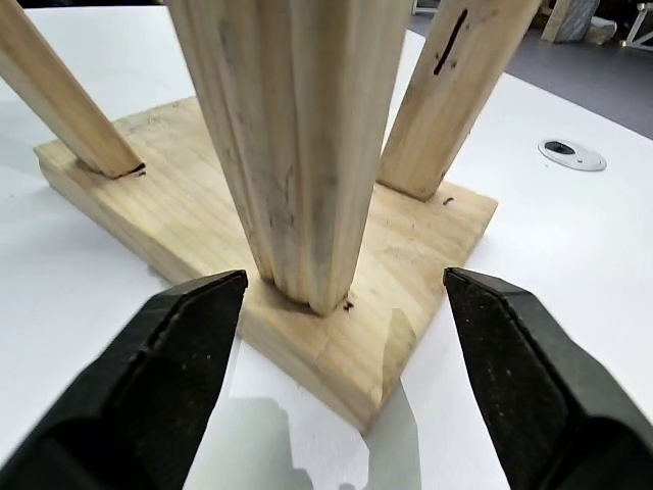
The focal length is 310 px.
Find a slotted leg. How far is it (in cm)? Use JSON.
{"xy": [474, 36], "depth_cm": 13.1}
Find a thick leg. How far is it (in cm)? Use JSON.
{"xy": [33, 70], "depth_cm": 12.6}
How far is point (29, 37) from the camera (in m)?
0.12
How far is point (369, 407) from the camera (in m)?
0.10
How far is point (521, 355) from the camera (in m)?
0.06
